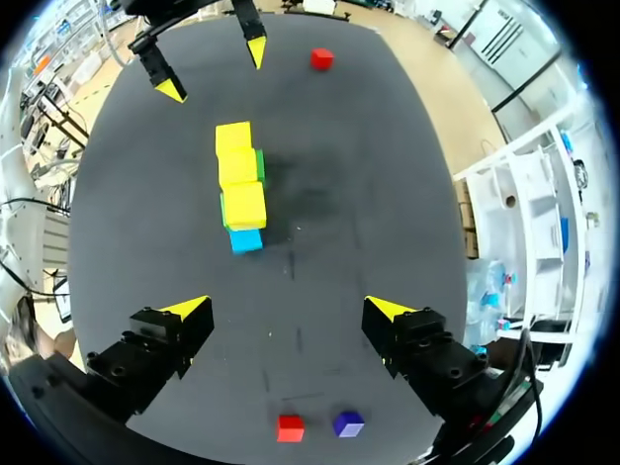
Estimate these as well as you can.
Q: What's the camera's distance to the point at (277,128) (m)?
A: Roughly 0.258 meters.
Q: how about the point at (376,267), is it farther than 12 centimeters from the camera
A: yep
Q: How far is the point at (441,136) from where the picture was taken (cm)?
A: About 126.8 centimeters.
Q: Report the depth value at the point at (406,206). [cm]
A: It's about 27.5 centimeters away.
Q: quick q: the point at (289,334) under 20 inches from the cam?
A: yep
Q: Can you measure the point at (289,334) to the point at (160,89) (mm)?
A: It's about 312 millimeters.
